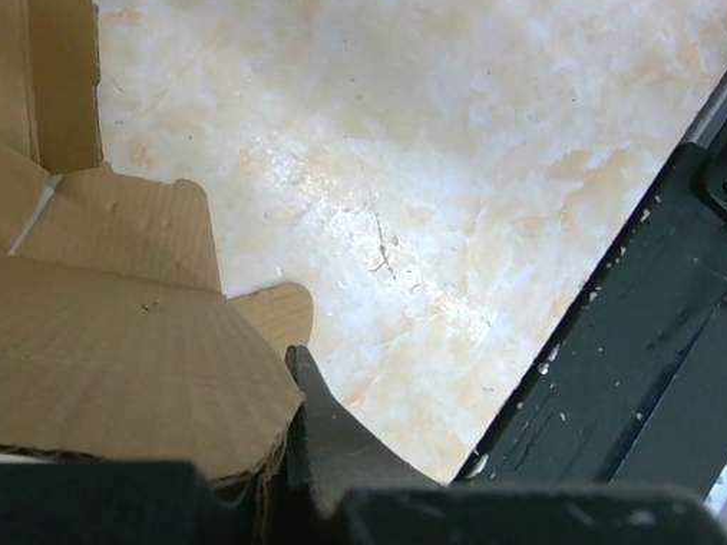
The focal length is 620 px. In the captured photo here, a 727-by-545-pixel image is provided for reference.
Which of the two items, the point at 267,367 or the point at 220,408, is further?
the point at 267,367

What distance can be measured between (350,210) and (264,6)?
101 millimetres

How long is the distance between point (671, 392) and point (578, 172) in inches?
4.86

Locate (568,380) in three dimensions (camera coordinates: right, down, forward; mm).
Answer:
(101, 54, 324)

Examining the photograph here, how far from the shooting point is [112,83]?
0.257 m

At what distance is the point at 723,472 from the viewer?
348mm

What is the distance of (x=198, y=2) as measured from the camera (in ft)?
0.891

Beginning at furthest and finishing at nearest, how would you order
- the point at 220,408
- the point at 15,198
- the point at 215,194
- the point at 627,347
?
1. the point at 627,347
2. the point at 215,194
3. the point at 15,198
4. the point at 220,408

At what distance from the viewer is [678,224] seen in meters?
0.350

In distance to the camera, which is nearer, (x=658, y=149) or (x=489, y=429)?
(x=489, y=429)

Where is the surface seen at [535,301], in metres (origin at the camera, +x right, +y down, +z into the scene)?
(0.084, 0.015, 0.322)

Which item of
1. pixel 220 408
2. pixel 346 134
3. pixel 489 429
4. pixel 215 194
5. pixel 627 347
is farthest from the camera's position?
pixel 627 347

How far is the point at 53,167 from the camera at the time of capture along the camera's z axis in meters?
0.246

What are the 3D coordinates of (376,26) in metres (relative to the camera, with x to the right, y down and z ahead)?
(0.005, -0.117, 0.300)

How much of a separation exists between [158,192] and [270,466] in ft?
0.679

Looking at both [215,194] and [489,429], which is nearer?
[215,194]

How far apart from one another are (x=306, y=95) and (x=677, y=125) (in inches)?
8.14

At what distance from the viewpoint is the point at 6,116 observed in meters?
0.240

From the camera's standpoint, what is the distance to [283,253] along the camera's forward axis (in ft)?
0.916

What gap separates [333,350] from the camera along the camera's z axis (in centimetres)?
28.5

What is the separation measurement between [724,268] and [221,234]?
10.60 inches

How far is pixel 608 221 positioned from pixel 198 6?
230 millimetres

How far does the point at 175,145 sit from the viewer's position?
0.870 ft
